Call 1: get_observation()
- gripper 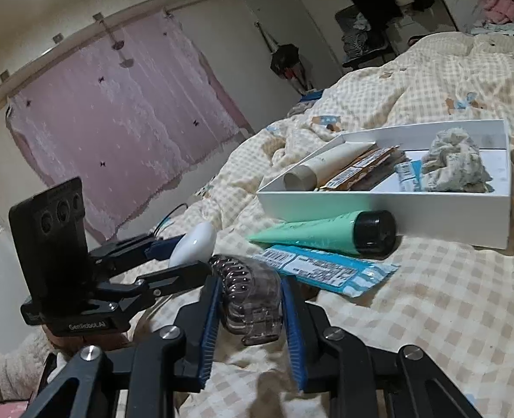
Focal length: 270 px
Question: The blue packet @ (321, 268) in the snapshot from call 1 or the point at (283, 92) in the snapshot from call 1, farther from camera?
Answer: the point at (283, 92) in the snapshot from call 1

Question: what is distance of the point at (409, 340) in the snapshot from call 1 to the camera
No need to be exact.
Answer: 0.10 m

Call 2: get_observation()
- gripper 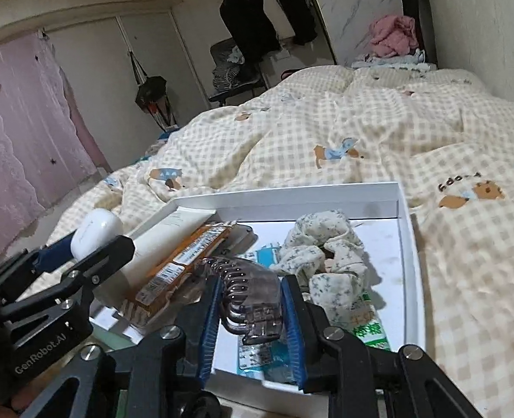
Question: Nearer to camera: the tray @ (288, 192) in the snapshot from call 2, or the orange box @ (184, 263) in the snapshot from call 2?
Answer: the orange box

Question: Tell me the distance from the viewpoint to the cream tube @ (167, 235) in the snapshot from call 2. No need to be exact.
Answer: 0.25 m

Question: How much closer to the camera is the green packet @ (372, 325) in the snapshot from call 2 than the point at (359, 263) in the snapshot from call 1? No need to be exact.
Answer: 0.03 m

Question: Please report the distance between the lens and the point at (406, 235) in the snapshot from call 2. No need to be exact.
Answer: 0.16 m

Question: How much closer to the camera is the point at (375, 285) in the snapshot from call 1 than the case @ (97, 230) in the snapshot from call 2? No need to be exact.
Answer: 0.02 m

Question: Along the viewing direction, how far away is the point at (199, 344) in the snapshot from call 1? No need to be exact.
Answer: 0.07 m

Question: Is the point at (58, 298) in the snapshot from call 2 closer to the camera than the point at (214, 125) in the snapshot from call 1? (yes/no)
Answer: yes

